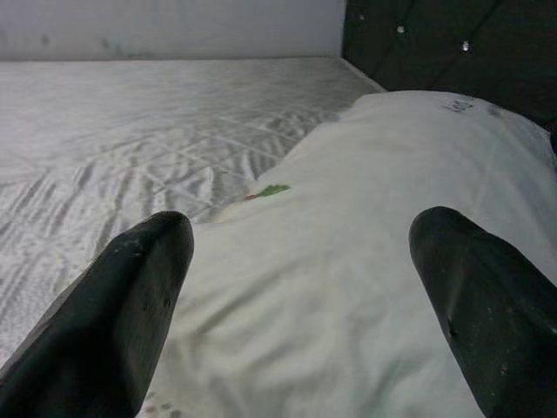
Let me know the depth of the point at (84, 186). Around 58.3 centimetres
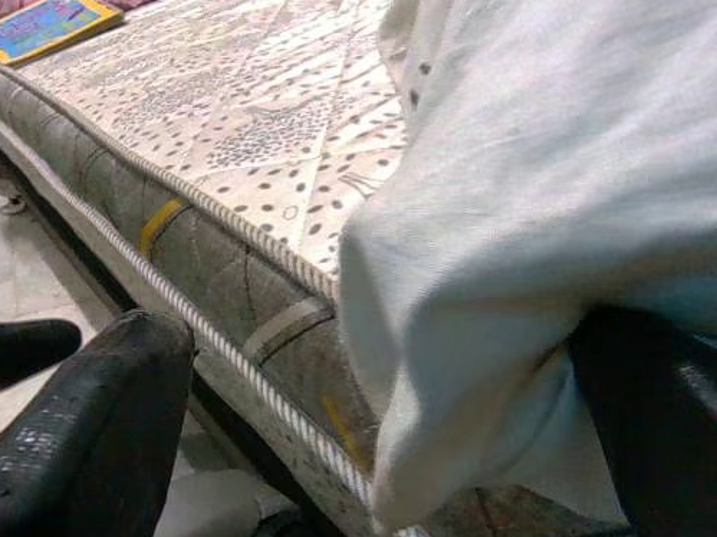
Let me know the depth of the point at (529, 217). Around 8.2 centimetres
